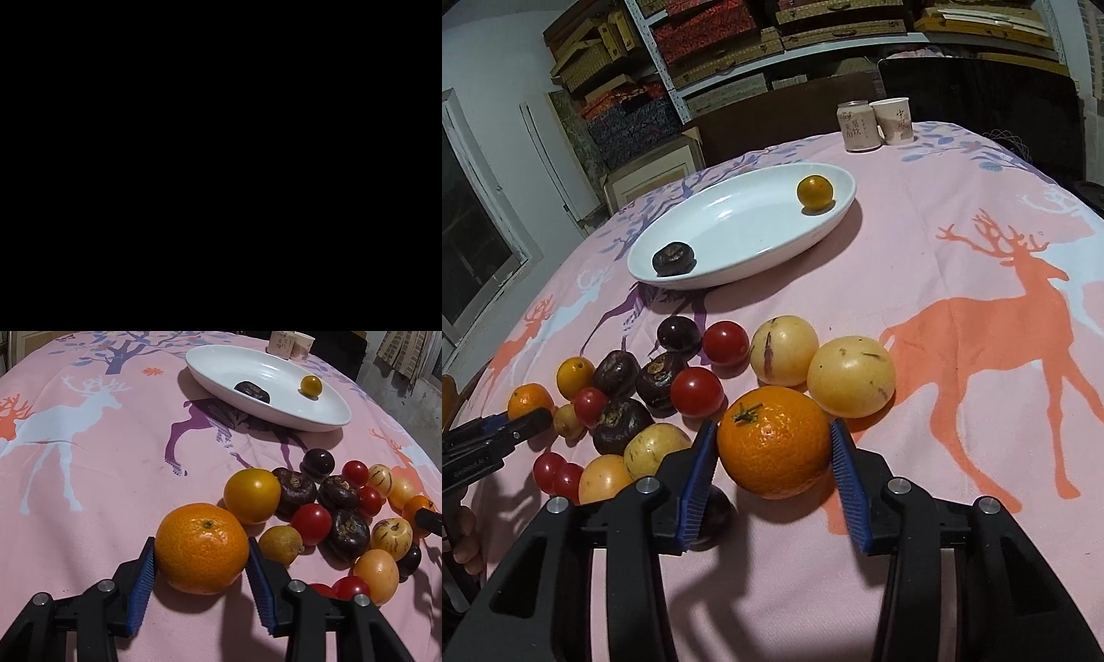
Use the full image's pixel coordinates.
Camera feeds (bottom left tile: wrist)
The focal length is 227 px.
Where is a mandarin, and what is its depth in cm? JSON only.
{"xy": [201, 549], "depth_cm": 9.5}
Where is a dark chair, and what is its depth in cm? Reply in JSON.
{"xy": [333, 340], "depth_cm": 113.4}
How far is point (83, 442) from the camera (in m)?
0.18
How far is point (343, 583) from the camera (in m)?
0.11
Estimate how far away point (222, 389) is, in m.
0.22
